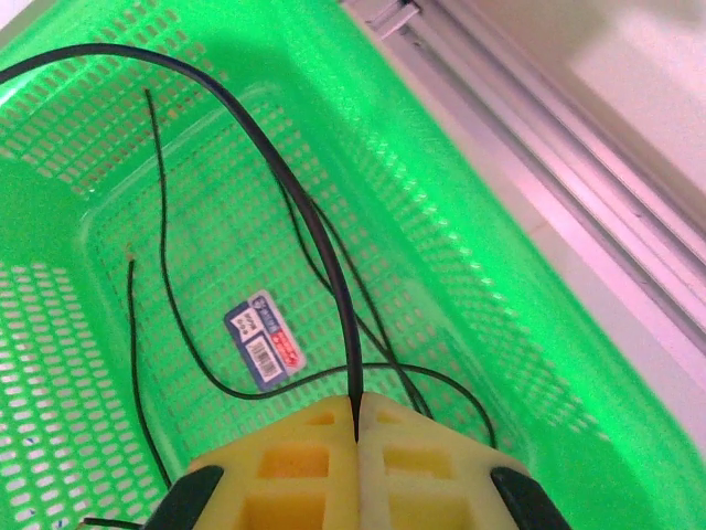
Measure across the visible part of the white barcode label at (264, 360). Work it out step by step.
Actual size: about 2.7 cm
Edge pixels: (253, 339), (274, 378)
Size in the image = sqrt((274 - 253)^2 + (378 - 339)^2) = 44 px
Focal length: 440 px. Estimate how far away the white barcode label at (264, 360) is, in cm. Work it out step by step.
Distance from the camera = focal length * actual size / size in the image = 440 * 2.7 / 44 = 27.0 cm
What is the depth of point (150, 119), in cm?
28.3
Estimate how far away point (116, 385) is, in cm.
27.4
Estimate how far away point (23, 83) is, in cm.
23.4
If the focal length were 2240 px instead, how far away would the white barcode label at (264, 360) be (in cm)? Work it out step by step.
Distance from the camera = focal length * actual size / size in the image = 2240 * 2.7 / 44 = 137.5 cm
